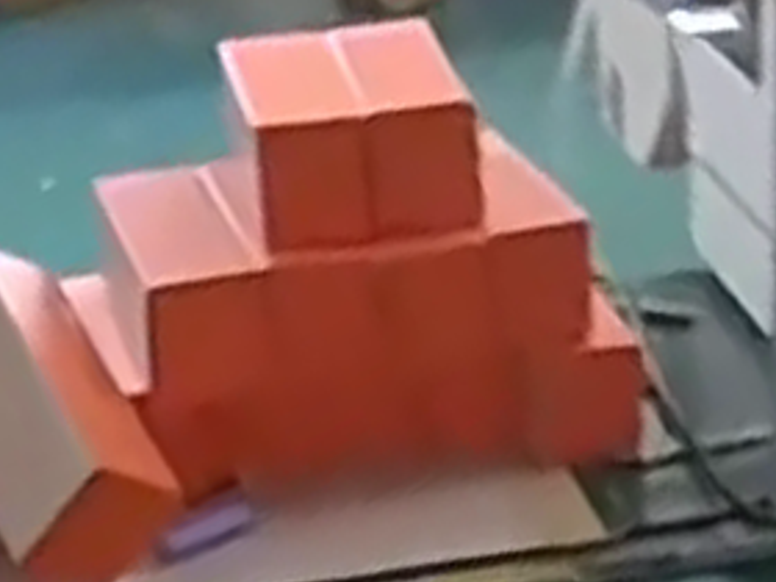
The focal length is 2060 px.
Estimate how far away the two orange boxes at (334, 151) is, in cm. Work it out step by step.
Endpoints: (241, 151), (476, 118)
Actual size ≈ 12.5 cm
Apparent size = √((476 - 241)² + (151 - 118)²) = 237 px
Depth = focal length · actual size / apparent size = 2060 · 12.5 / 237 = 108.6 cm
